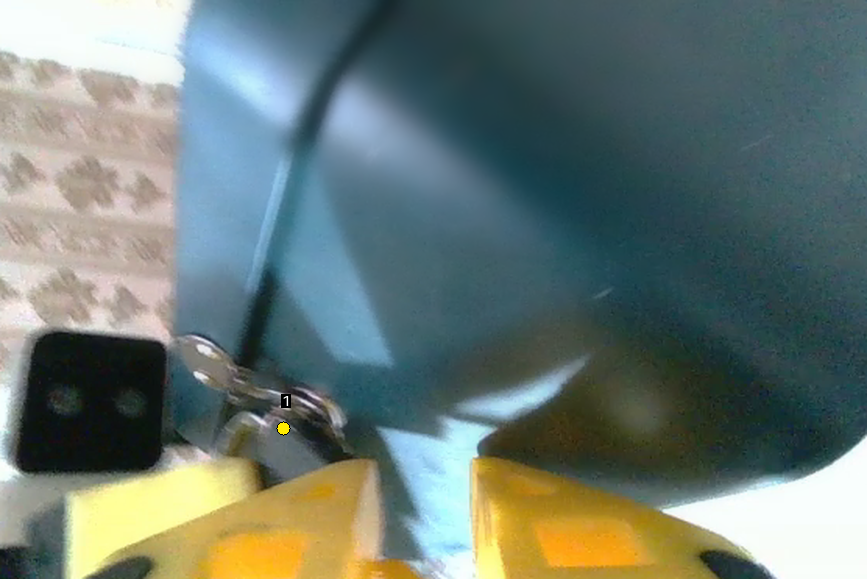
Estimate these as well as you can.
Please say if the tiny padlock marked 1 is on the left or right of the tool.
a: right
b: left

b

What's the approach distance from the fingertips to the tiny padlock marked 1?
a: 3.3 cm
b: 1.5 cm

b

